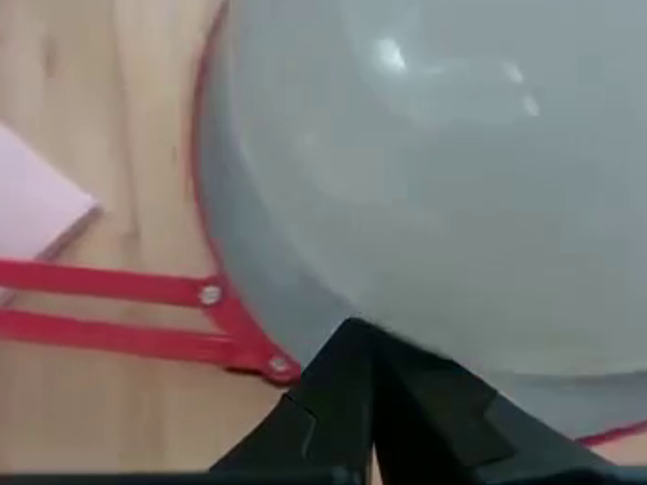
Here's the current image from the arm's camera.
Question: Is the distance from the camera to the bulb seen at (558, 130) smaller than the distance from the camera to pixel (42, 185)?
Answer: yes

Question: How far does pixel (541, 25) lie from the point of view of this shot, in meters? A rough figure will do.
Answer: 0.09 m

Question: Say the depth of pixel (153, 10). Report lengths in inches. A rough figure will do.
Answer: 13 in

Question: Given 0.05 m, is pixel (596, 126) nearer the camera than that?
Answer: no

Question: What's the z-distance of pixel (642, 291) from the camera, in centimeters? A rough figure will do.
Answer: 9 cm

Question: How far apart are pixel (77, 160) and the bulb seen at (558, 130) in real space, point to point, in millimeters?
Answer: 244 mm

